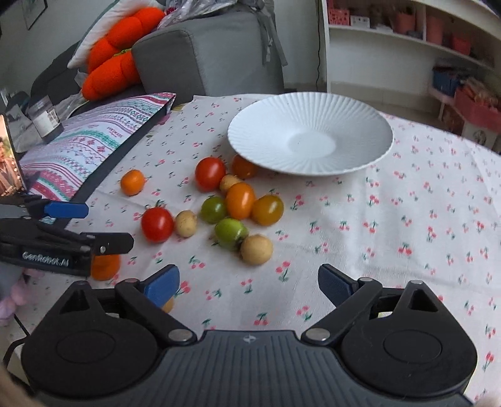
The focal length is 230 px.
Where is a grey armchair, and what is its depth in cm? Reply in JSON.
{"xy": [207, 53], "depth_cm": 43.1}
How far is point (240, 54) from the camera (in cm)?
57.5
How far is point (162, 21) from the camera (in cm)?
54.9
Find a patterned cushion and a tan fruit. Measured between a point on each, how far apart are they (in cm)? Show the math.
Patterned cushion: pixel (91, 144), depth ≈ 33.9 cm
Tan fruit: pixel (256, 249), depth ≈ 19.4 cm
Offset in the image plane ≈ 33.0 cm
Depth offset = 33.9 - 19.4 = 14.5 cm
Distance = √(offset in the image plane² + depth offset²) = √(33.0² + 14.5²) = 36.0 cm
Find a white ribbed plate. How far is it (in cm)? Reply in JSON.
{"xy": [309, 138], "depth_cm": 31.1}
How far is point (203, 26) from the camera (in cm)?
39.1
